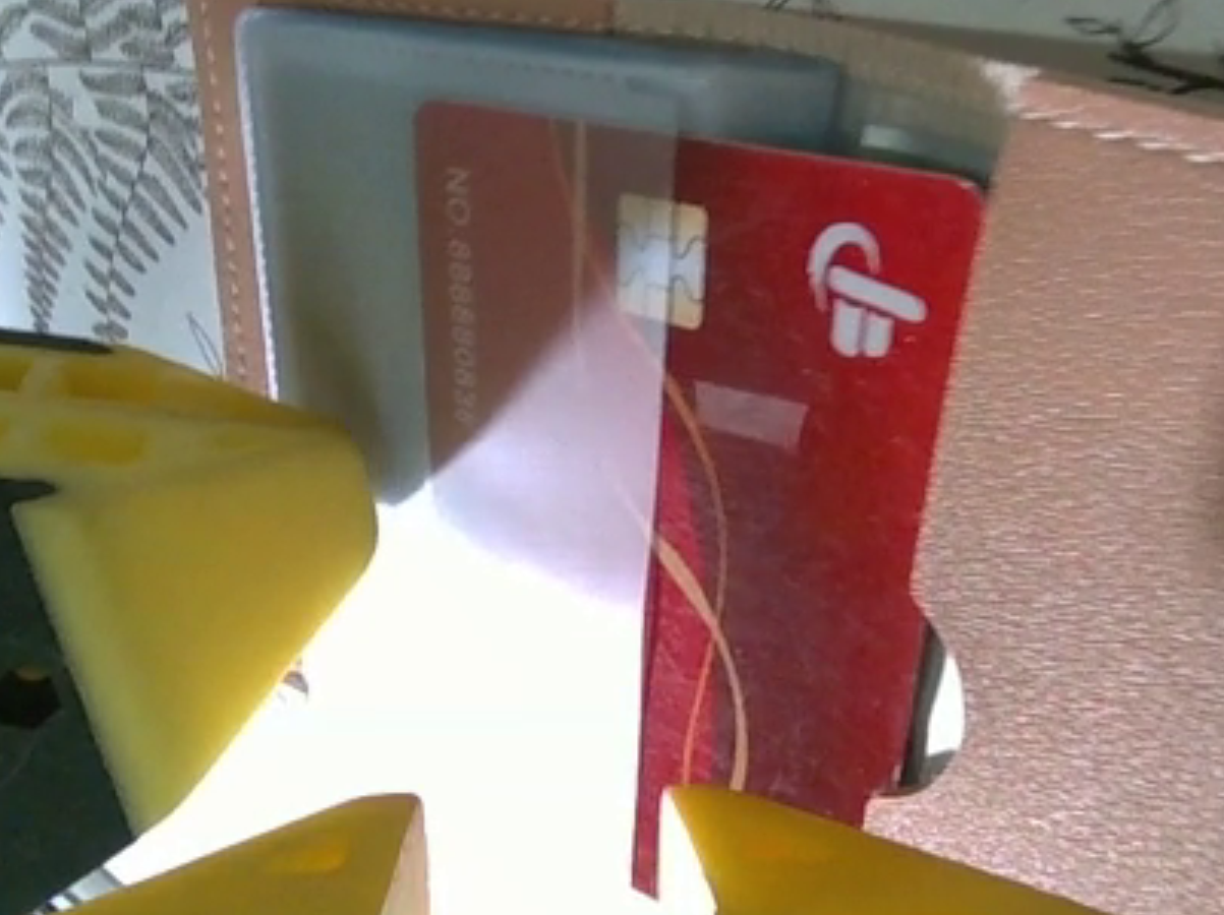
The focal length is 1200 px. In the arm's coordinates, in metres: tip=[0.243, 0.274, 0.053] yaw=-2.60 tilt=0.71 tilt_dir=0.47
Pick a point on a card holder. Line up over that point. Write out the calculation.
Card holder: pixel (1195, 455)
Where the gripper would land: (778, 638)
Error right in the image ≈ 0.033 m
Error up in the image ≈ 0.029 m
Image right, in the arm's axes = (cos(yaw), sin(yaw)) = (cos(-2.60), sin(-2.60)) = (-0.857, -0.516)
Image up, in the arm's axes = (-sin(yaw), cos(yaw)) = (0.516, -0.857)
Move = error right × image right + error up × image up = 0.033 × (-0.857, -0.516) + 0.029 × (0.516, -0.857) = (-0.013, -0.042) m
Goal = tip + move = (0.243, 0.274) + (-0.013, -0.042) = (0.230, 0.232) m
Length of the move = √((-0.013)² + (-0.042)²) = 0.044 m
Lined up before the move (within 0.02 m)? 0.044 ≥ 0.02, so no
